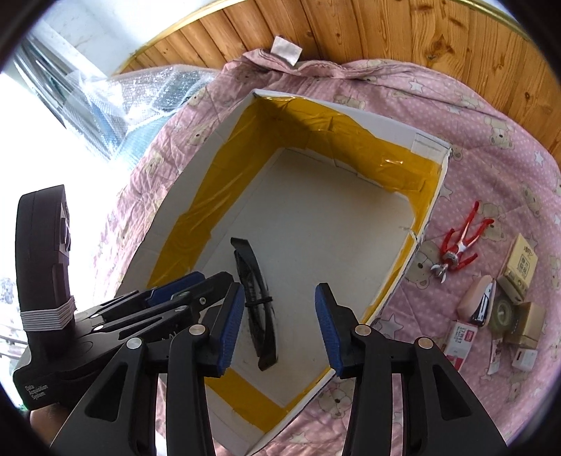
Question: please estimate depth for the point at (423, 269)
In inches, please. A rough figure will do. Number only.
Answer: 8

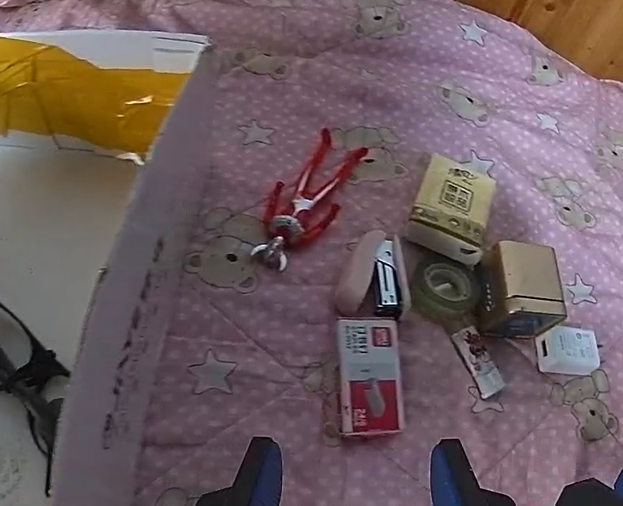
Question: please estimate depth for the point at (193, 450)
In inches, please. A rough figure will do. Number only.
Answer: 10

